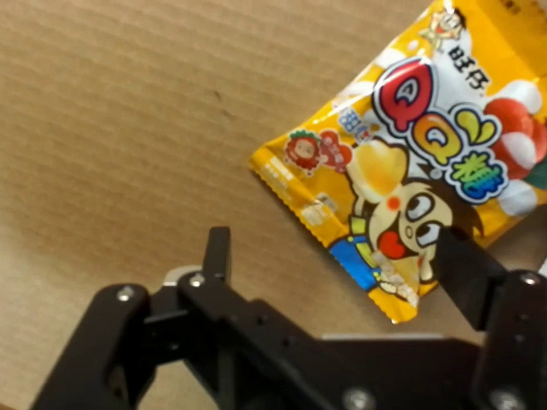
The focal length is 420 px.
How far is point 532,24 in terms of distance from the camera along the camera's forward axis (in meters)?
0.148

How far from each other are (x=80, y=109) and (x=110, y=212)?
48 millimetres

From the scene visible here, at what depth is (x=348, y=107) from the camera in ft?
0.520

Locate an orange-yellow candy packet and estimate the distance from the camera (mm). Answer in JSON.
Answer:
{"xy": [422, 136], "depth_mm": 157}

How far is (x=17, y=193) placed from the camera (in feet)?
0.630

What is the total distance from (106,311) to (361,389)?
0.208ft

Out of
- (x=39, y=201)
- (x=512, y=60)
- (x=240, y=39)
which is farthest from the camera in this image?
(x=39, y=201)

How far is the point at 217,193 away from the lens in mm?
184

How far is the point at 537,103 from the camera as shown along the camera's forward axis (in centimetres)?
15.1

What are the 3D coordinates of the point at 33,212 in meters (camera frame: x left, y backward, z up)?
(0.113, -0.193, -0.004)

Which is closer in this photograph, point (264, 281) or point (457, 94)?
point (457, 94)

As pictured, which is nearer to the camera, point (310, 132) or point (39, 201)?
point (310, 132)

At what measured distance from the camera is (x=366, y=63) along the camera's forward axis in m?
0.169

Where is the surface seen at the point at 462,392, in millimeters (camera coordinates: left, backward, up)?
(-37, -83, -37)

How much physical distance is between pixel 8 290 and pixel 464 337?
21.7 cm

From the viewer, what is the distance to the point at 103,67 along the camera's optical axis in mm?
178

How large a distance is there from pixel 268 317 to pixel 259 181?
0.311 feet

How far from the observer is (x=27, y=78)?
181 millimetres
